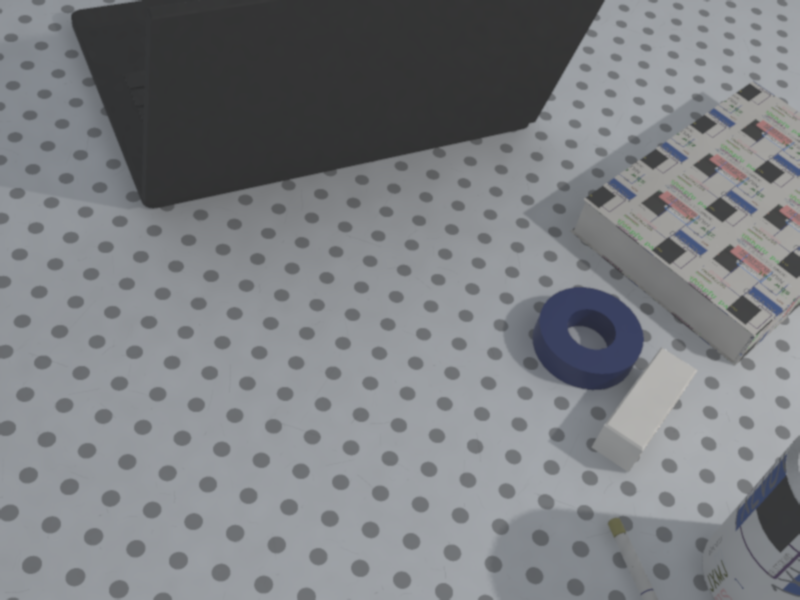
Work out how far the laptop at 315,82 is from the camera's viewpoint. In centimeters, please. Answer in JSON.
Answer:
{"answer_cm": 65.6}
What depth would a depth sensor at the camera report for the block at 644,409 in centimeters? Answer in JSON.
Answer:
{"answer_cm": 64.3}
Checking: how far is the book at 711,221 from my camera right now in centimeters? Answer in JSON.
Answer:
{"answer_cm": 74.2}
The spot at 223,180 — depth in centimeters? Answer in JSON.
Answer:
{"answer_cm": 71.9}
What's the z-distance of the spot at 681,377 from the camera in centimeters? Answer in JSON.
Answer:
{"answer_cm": 66.2}
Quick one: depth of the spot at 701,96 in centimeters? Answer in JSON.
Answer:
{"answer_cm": 87.9}
